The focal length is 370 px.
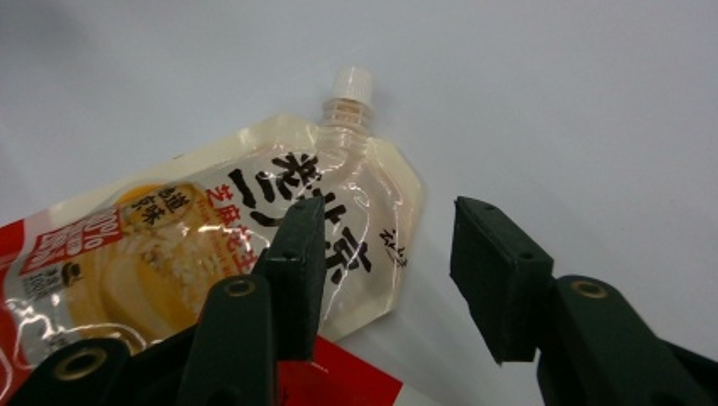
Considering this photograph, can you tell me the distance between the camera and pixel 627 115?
0.178 m

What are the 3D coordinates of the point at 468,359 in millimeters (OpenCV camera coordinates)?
(39, 56, 130)

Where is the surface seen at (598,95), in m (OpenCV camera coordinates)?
(0.120, -0.054, 0.183)

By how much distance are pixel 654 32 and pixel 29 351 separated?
0.310 meters

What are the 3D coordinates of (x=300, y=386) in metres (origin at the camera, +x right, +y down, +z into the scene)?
(-0.017, 0.053, 0.106)

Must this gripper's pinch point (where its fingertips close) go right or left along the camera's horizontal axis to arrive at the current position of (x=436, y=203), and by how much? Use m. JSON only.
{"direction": "right", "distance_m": 0.024}

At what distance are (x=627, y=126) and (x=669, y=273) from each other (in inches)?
2.83

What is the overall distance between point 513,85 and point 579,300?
0.479 feet

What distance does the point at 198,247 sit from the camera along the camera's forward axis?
0.403ft

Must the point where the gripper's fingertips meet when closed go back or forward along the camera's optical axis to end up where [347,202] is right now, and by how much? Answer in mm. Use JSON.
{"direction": "forward", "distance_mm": 31}

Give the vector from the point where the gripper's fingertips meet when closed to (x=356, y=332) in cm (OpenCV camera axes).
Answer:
(-0.9, 4.0, 1.9)

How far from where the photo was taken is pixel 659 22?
0.206 metres

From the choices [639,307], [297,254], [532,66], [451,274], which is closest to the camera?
[297,254]

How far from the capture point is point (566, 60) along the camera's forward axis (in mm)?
191

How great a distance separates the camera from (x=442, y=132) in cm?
16.9

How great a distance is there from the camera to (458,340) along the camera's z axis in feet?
0.434

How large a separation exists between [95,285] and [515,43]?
0.705 ft

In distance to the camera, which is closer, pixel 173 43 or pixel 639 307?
pixel 639 307

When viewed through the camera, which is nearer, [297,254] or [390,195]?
[297,254]

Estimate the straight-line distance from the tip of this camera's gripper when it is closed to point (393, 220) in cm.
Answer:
2.9

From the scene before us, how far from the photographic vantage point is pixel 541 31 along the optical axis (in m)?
0.199

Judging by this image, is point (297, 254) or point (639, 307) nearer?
point (297, 254)

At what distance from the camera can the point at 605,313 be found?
0.061 m

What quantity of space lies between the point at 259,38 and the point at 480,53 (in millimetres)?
114

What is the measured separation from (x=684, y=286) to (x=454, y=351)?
9.8 centimetres

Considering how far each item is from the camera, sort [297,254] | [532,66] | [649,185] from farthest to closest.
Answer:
[532,66] > [649,185] > [297,254]

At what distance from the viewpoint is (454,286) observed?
0.140m
